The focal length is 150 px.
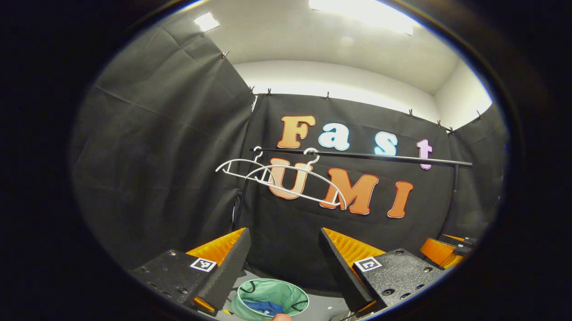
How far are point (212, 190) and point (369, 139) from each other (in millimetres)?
1159

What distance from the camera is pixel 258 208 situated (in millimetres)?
1015

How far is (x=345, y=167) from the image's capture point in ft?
2.845

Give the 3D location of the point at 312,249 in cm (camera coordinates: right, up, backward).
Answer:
(18.6, -71.5, -83.5)

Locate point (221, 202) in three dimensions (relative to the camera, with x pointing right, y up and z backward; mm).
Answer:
(-502, -369, -1008)

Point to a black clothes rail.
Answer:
[360,156]

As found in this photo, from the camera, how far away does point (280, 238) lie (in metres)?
0.917

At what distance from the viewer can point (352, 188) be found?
32.12 inches

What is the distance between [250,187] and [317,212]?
532 mm

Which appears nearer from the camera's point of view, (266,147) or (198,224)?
(198,224)

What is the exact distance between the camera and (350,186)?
823 millimetres

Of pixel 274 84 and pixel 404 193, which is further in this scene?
pixel 274 84

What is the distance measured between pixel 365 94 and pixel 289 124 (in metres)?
1.217

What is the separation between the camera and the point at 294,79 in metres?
1.760

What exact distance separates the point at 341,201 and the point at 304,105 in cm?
87.2

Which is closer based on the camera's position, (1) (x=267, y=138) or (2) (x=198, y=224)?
(2) (x=198, y=224)

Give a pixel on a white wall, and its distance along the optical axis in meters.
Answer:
(332,79), 1.643 meters

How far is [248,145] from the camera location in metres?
1.155

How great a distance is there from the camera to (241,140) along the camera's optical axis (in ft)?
3.730
